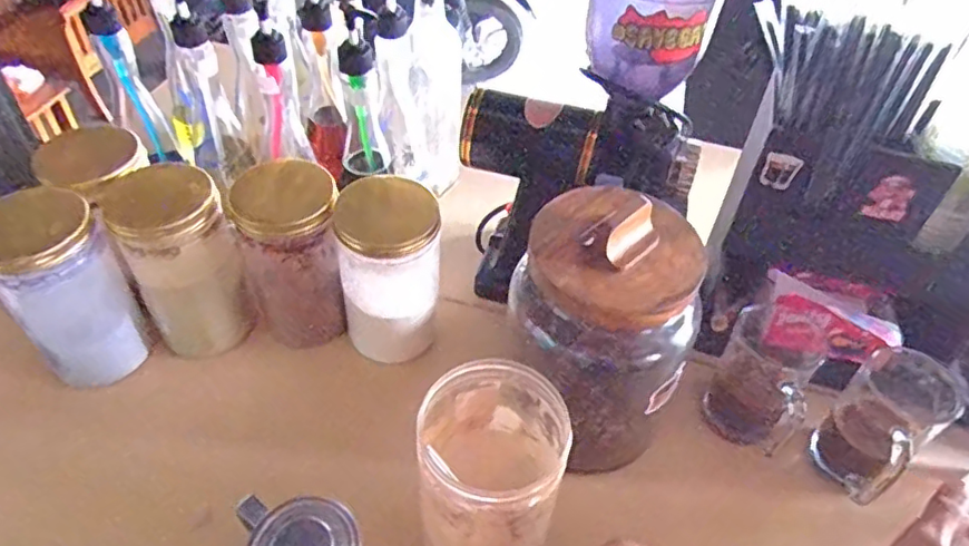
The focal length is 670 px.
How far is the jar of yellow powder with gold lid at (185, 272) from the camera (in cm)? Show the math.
Edge pixels: (142, 168), (231, 348)
Real size ~ 18.8 cm
Size in pixels = sqrt((231 - 142)**2 + (348 - 168)**2) = 201 px
Distance from the camera = focal length * real size / size in pixels = 670 * 18.8 / 201 = 62.7 cm
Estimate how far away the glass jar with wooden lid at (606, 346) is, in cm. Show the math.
Edge pixels: (606, 185), (606, 471)
Real size ~ 23.1 cm
Size in pixels = 471 - 185 = 286 px
Distance from the camera = focal length * real size / size in pixels = 670 * 23.1 / 286 = 54.1 cm
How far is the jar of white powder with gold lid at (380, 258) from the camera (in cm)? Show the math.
Edge pixels: (386, 175), (386, 363)
Real size ~ 17.5 cm
Size in pixels = 363 - 175 = 188 px
Distance from the camera = focal length * real size / size in pixels = 670 * 17.5 / 188 = 62.4 cm
